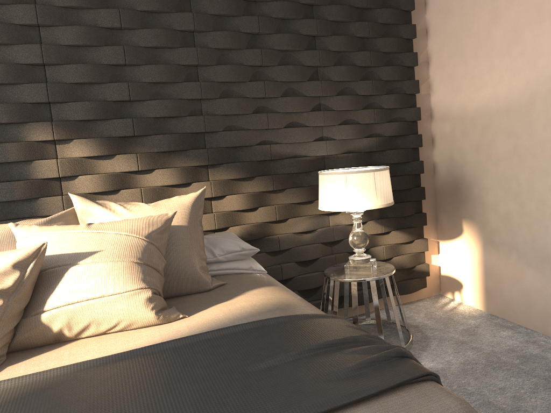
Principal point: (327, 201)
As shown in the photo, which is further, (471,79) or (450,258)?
(450,258)

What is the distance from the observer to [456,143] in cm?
345

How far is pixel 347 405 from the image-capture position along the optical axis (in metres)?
1.20

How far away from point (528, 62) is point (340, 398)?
7.78ft

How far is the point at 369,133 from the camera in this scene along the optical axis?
11.1 ft

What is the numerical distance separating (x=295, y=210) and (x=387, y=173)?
722 millimetres

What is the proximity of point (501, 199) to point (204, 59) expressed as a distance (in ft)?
6.81

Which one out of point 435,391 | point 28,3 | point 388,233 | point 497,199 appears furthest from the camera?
point 388,233

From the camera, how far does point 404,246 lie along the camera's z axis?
3.59 meters

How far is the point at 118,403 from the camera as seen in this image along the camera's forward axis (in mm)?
1208

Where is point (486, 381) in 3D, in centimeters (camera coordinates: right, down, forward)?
(81, 92, 241)

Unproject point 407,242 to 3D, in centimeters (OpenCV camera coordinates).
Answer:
(60, 31, 359)

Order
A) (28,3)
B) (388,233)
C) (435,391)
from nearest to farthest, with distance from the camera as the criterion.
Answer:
(435,391)
(28,3)
(388,233)

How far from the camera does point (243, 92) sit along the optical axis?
2.97m

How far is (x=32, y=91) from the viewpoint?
247cm

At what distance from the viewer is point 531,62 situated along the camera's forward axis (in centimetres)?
277

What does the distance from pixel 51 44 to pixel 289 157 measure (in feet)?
4.79

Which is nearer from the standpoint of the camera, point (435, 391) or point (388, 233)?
point (435, 391)

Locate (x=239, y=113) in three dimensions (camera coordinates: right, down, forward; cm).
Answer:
(-54, -55, 293)

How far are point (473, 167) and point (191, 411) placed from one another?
8.73ft

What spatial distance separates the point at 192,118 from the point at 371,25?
141 centimetres

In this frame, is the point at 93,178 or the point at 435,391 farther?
the point at 93,178

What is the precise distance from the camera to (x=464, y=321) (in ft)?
10.6
